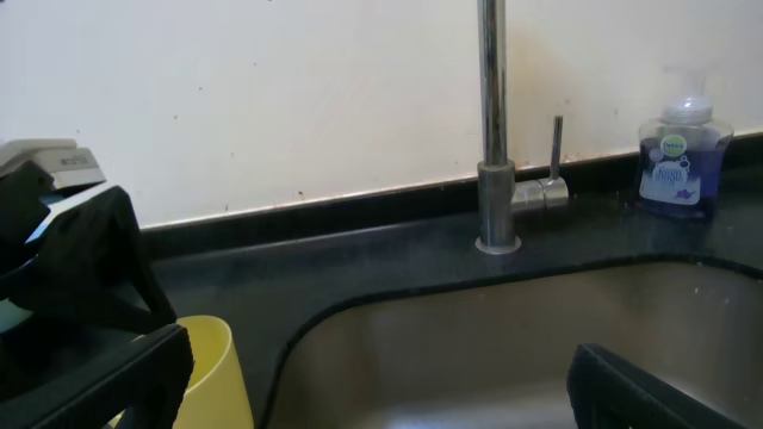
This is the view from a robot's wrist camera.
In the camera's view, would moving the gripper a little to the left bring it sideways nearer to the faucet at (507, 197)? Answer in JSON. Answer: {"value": "no"}
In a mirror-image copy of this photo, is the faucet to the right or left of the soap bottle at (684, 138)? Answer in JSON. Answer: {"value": "right"}
